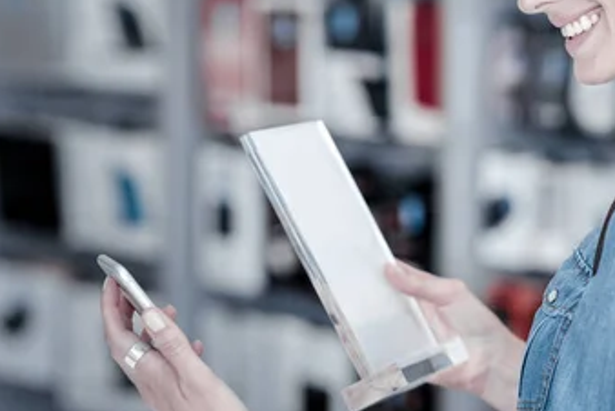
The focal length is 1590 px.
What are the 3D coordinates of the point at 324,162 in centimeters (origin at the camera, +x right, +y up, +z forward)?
(2, 5, 171)

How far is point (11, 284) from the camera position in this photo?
16.0 ft

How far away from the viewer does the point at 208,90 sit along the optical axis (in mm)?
4330

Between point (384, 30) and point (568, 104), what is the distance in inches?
21.2

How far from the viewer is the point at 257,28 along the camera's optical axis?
4174 millimetres

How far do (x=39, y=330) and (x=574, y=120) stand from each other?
6.28ft

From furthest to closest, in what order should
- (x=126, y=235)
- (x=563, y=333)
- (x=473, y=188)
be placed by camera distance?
1. (x=126, y=235)
2. (x=473, y=188)
3. (x=563, y=333)

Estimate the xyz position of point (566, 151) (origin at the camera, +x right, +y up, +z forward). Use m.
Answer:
(0.67, 0.14, 4.05)

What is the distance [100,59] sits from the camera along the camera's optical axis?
466cm

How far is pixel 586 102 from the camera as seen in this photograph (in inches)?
146

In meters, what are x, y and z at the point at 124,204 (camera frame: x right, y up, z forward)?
(-0.53, 0.00, 4.64)

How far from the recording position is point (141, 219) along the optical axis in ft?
15.1

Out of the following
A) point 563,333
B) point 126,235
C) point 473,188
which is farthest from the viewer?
point 126,235

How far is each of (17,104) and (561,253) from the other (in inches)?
82.0

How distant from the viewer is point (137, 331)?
157 cm

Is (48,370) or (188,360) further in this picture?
(48,370)

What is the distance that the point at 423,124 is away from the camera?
3939mm

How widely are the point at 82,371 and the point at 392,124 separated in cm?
135

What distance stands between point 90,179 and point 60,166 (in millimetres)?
137

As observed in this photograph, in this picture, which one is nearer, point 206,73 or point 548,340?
point 548,340

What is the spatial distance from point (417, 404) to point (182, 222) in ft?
2.78

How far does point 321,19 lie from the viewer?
411 cm

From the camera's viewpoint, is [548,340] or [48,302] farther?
[48,302]
